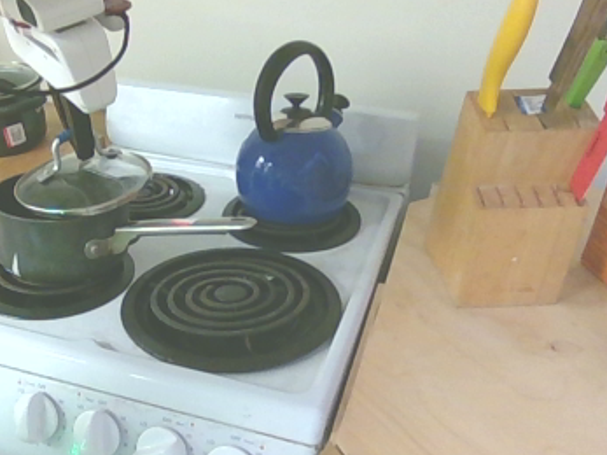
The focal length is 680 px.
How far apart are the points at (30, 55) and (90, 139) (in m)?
0.102
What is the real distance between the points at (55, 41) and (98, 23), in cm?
4.3
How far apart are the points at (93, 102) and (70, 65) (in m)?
0.039
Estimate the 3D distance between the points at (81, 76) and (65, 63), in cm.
1.7
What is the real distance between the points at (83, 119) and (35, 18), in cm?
15.0
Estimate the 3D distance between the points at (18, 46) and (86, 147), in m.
0.124
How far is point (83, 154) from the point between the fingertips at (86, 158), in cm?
1.5
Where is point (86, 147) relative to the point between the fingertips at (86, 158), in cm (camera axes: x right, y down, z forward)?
0.4, -0.8, -1.8
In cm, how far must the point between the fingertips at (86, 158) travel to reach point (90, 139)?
3.0
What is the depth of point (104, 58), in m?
0.605
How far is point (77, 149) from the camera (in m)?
0.737
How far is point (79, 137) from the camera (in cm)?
72.8
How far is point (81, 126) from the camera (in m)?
0.720
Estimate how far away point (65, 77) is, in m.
0.628
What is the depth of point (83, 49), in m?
0.593
